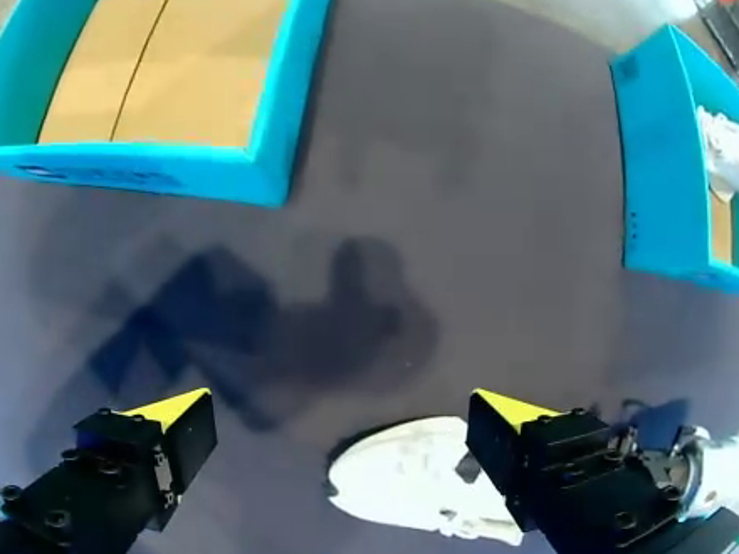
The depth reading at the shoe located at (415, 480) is 277 millimetres.
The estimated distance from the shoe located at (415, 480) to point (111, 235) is 389 millimetres.
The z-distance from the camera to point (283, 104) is 220 millimetres.
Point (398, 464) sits 286 millimetres from the camera.
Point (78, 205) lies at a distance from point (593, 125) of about 637 millimetres.
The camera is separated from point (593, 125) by 360 millimetres.
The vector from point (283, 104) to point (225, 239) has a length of 152 millimetres.
